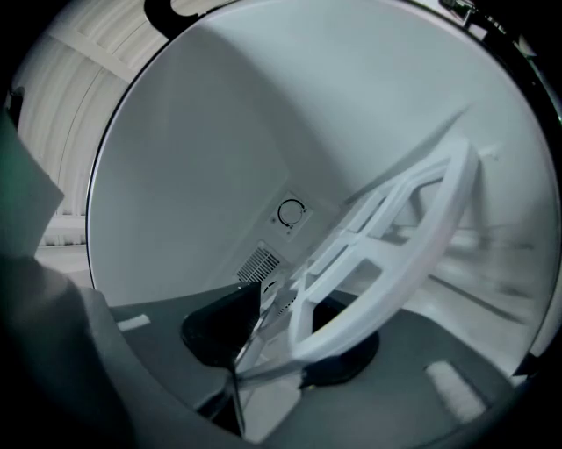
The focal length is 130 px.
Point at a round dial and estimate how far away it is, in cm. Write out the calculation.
Position in the image: (291, 212)
Opposite edges: (280, 222), (300, 202)
Span in the image = sqrt((300 - 280)**2 + (222 - 202)**2) = 28 px
Real span ~ 4.5 cm
Depth = focal length * real span / span in the image = 130 * 4.5 / 28 = 20.9 cm
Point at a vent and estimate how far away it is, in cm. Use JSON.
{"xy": [259, 262], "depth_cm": 22.8}
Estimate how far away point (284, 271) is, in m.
0.215
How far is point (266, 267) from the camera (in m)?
0.224
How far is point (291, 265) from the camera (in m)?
0.212
